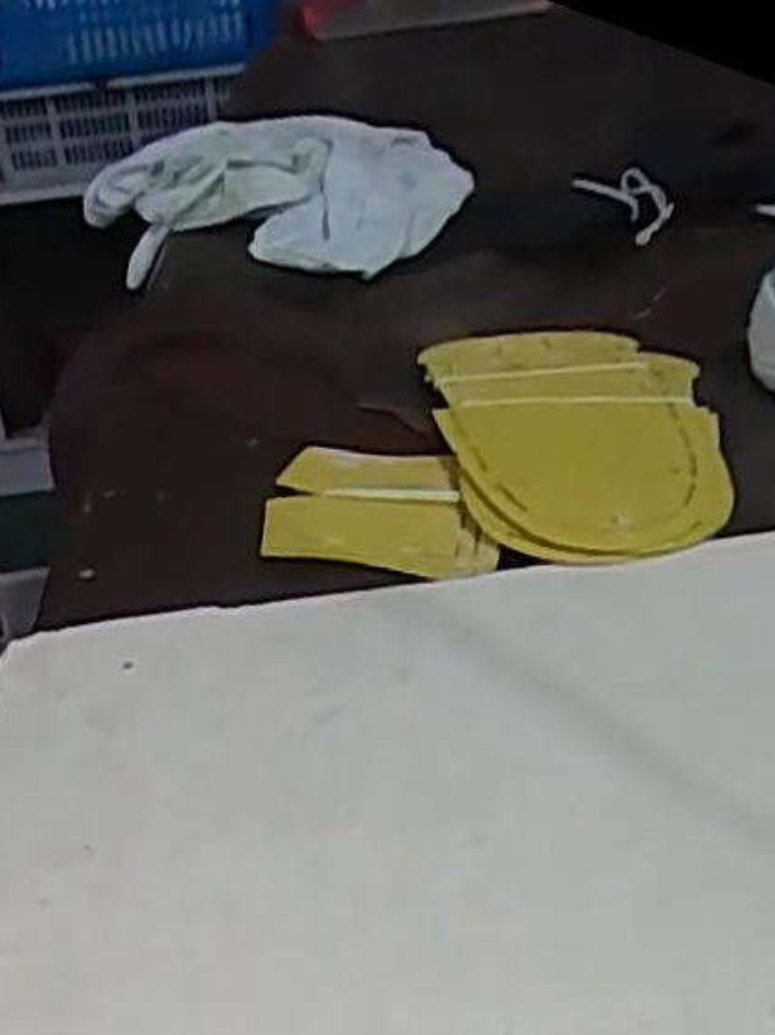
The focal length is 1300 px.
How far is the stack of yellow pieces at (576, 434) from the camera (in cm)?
50.6
